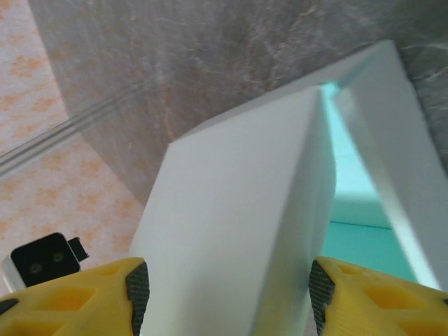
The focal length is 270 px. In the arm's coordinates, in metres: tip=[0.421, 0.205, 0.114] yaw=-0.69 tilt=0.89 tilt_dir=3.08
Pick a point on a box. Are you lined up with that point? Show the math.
Box: pixel (238, 211)
Spot straight below the gripper: (228, 268)
Offset right in the picture: about -0.012 m, after correcting for the viewing angle (in raw pixels, the point is right of the landing spot)
Offset up in the picture: about 0.005 m
Picture right, in the arm's axes = (cos(yaw), sin(yaw)) = (cos(-0.69), sin(-0.69)) = (0.771, -0.637)
Picture up, in the arm's axes = (-sin(yaw), cos(yaw)) = (0.637, 0.771)
Move = offset right * picture right + offset up * picture up = -0.012 * (0.771, -0.637) + 0.005 * (0.637, 0.771) = (-0.006, 0.011) m
Target = tip + move = (0.421, 0.205) + (-0.006, 0.011) = (0.415, 0.216) m
Distance to move = sqrt((-0.006)^2 + 0.011^2) = 0.013 m
Lined up (within 0.02 m)? 0.013 < 0.02, so yes
